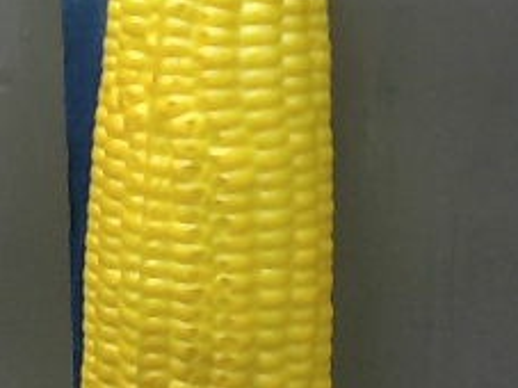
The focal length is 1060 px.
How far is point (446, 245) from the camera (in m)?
0.234
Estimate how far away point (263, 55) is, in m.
0.190
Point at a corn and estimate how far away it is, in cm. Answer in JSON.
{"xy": [206, 270], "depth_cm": 19.4}
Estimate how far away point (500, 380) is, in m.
0.240
